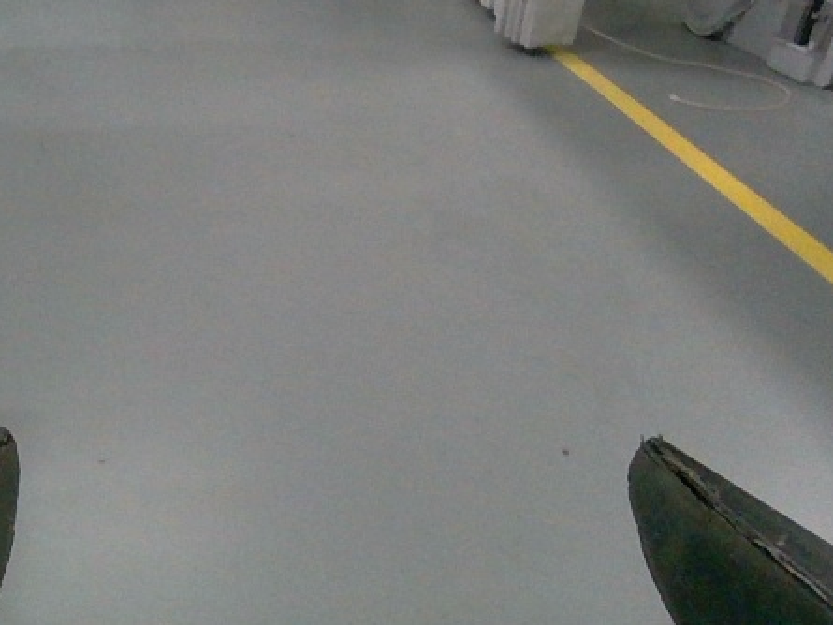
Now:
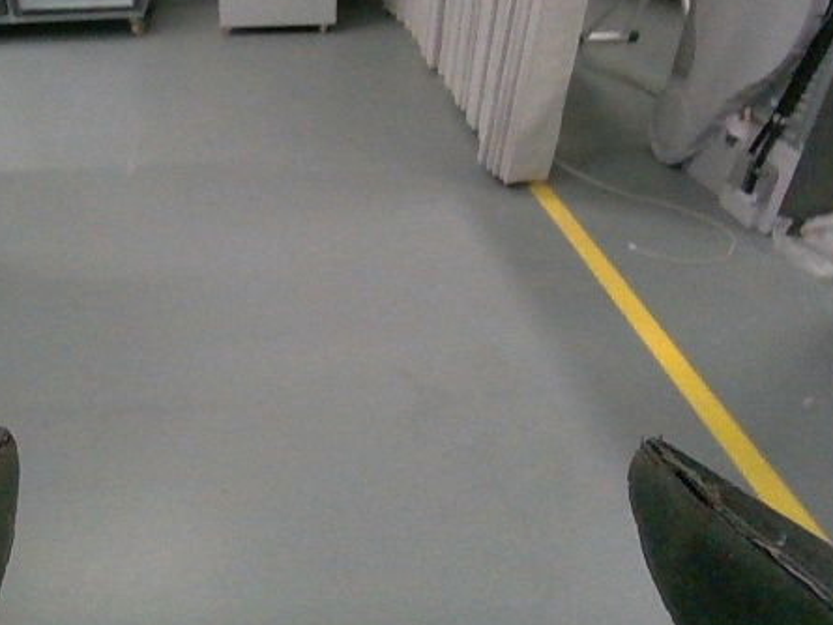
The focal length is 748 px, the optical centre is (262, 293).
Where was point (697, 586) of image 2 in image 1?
on the gripper
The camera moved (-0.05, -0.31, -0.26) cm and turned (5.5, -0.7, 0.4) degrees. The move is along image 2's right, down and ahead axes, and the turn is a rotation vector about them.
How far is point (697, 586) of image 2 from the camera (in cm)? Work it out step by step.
In image 1: it moves with the camera, so can't triangulate
Estimated depth ~ 8.6 cm
